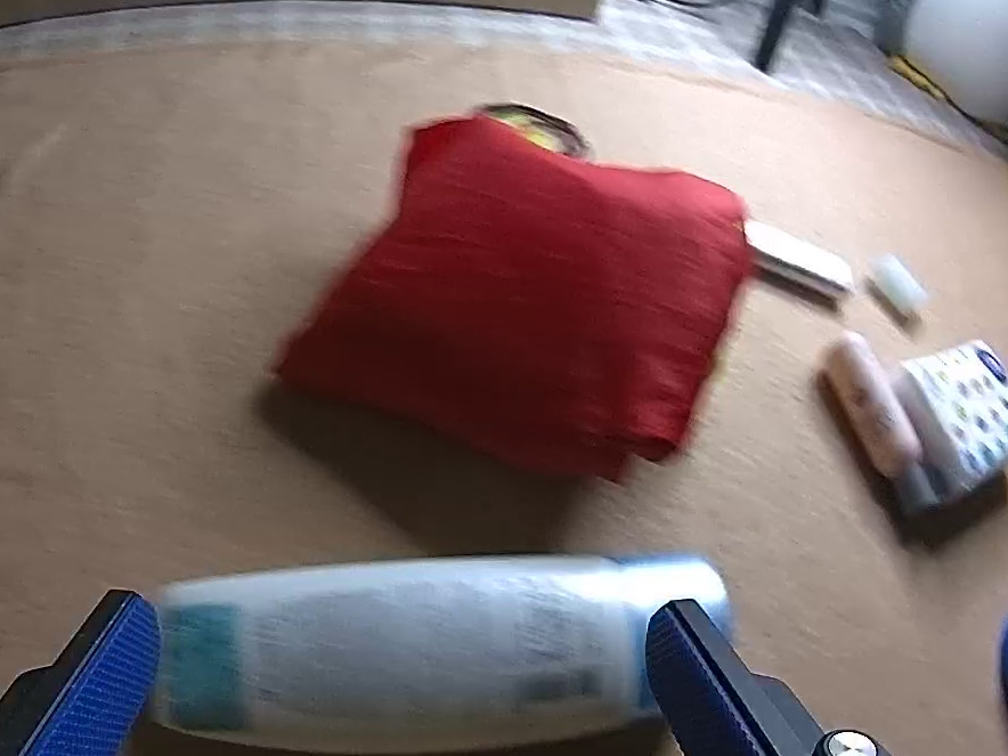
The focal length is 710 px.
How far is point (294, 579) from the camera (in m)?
0.165
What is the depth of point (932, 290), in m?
0.280
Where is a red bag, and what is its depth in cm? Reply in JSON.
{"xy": [542, 309], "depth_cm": 18.2}
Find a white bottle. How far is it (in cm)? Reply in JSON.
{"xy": [421, 653], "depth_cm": 15.3}
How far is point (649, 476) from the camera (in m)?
0.212
